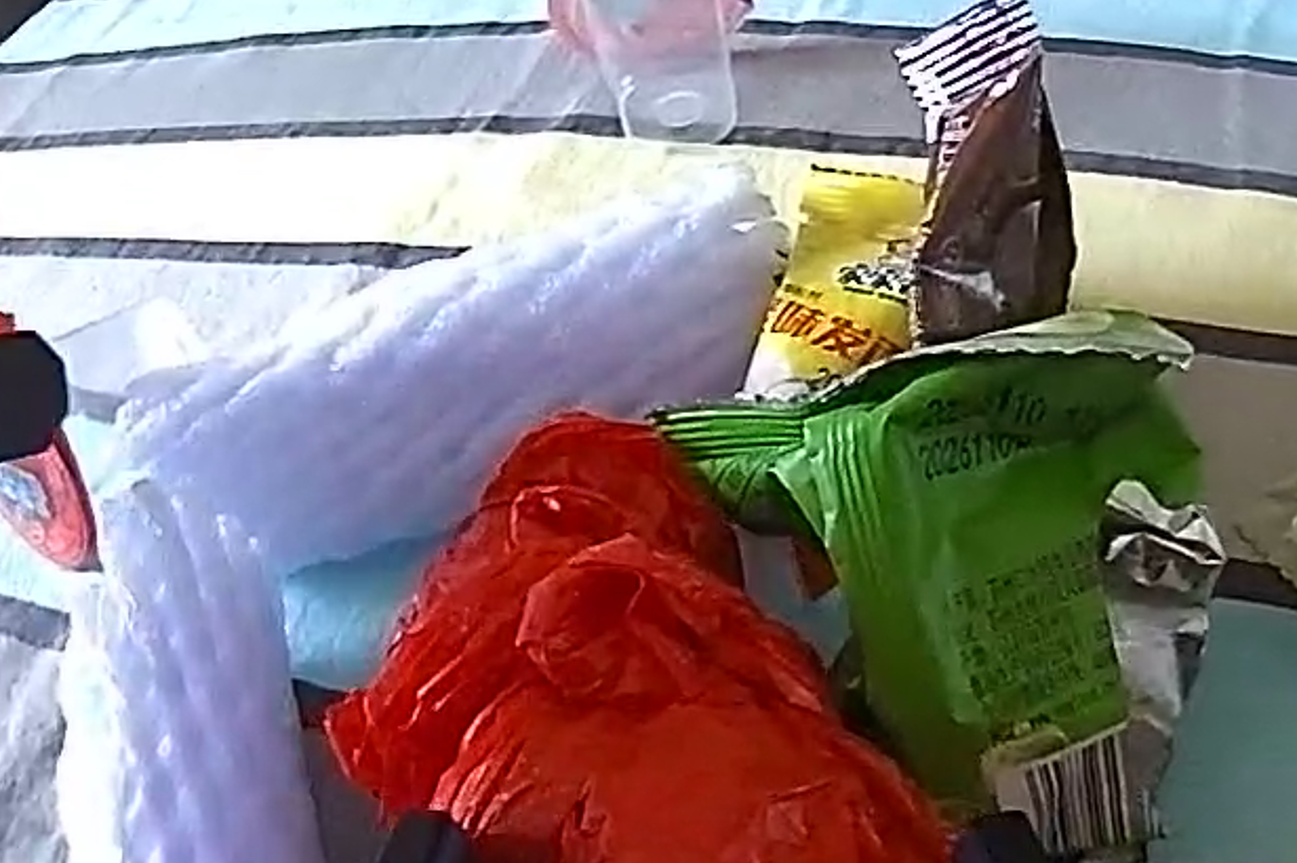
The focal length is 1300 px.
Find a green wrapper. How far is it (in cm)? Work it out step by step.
Location: (948, 476)
Endpoints: (914, 350), (1019, 767)
Size in the image = √((1019 − 914)² + (767 − 350)²) = 430 px
Physical size ≈ 4.7 cm
Depth = focal length × physical size ÷ size in the image = 1300 × 4.7 ÷ 430 = 14.2 cm
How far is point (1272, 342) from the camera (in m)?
0.208
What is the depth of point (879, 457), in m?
0.136
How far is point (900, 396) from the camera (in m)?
0.136
